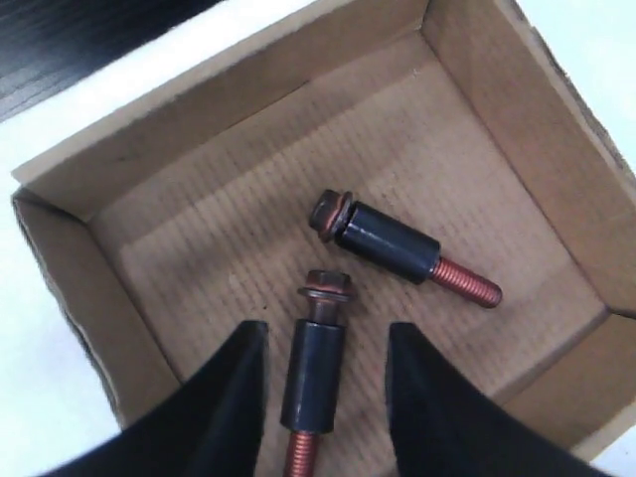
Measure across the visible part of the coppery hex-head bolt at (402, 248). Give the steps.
Actual size ≈ 7.5 cm
Opposite edges: (315, 205), (500, 298)
Size in pixels = √((500 − 315)² + (298 − 205)²) = 207 px
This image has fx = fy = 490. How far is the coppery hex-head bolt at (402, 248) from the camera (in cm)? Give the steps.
Distance from the camera = focal length × actual size ÷ size in pixels = 490 × 7.5 ÷ 207 = 17.8 cm
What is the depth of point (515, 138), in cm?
18.4
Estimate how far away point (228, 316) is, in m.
0.17
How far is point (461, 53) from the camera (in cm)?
18.4
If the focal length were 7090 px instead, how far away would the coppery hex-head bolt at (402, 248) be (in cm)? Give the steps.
Distance from the camera = focal length × actual size ÷ size in pixels = 7090 × 7.5 ÷ 207 = 256.9 cm
